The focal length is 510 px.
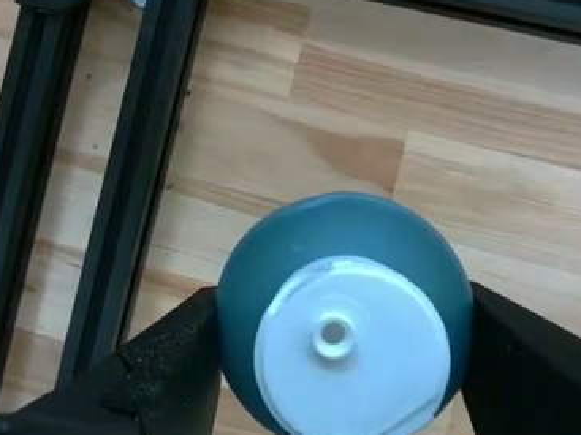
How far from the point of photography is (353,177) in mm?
231

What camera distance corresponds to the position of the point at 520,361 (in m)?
0.076

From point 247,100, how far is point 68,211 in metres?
0.099

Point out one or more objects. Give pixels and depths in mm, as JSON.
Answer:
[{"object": "rounded shoulder", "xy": [243, 307], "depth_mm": 87}, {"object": "black frame rail", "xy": [117, 165], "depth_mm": 217}, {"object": "dark grey squeeze bottle", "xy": [341, 315], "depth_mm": 78}]

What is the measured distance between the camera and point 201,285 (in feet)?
0.774

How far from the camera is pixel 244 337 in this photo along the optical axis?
0.086 m

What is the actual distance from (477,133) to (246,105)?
104mm

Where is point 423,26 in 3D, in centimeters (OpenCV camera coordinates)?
(5.9, -8.6, 22.9)

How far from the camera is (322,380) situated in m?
0.078

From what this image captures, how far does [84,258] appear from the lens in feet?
0.719

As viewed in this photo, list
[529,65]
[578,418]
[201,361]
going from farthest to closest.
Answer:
[529,65] > [201,361] > [578,418]

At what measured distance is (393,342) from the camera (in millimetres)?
78

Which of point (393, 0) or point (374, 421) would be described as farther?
point (393, 0)

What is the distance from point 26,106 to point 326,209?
18.4 cm

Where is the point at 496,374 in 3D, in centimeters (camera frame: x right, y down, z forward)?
(3.3, 2.5, 8.2)

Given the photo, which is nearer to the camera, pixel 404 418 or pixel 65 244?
pixel 404 418

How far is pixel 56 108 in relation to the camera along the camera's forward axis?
23.3 centimetres

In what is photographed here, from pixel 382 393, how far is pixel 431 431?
6.78 inches
